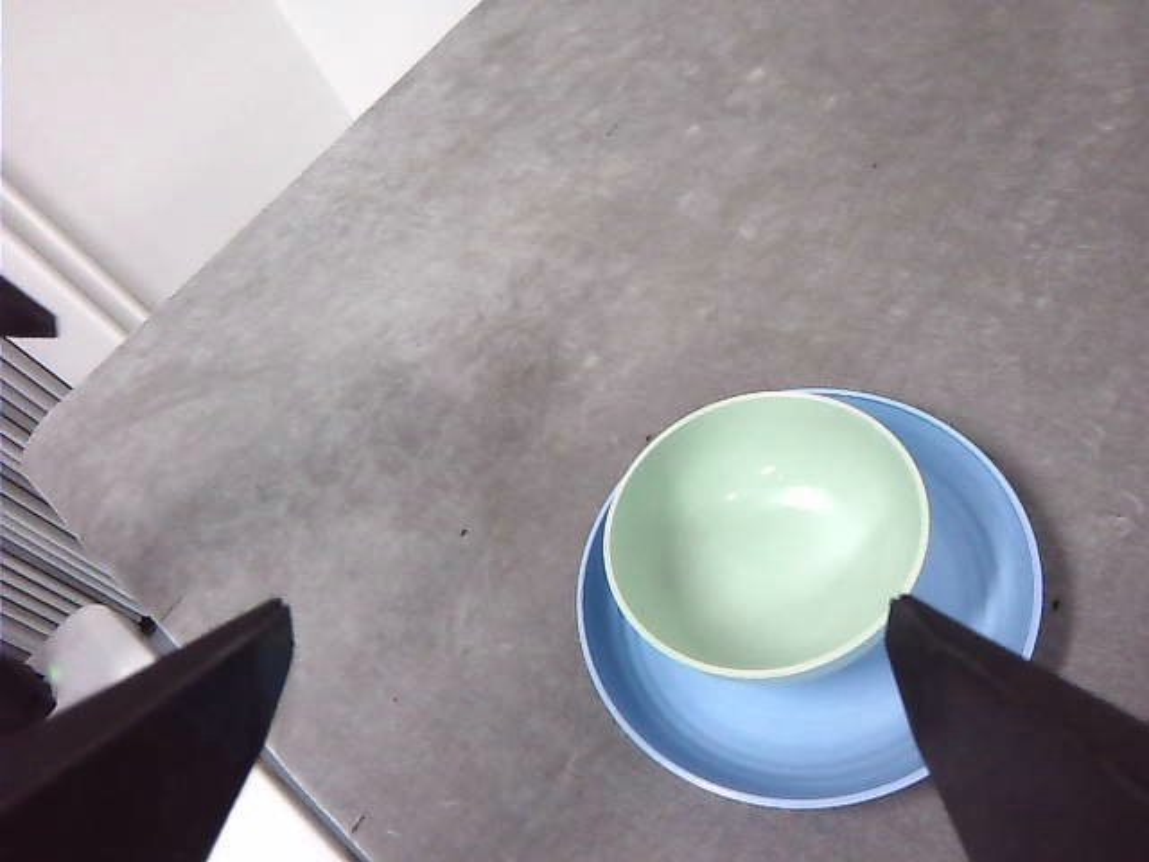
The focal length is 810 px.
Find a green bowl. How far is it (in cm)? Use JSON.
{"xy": [767, 525], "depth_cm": 39.8}
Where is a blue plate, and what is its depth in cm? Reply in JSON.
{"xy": [823, 740], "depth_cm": 33.2}
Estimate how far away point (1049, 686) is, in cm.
9.2
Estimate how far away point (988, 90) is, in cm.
52.7
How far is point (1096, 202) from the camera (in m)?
0.444
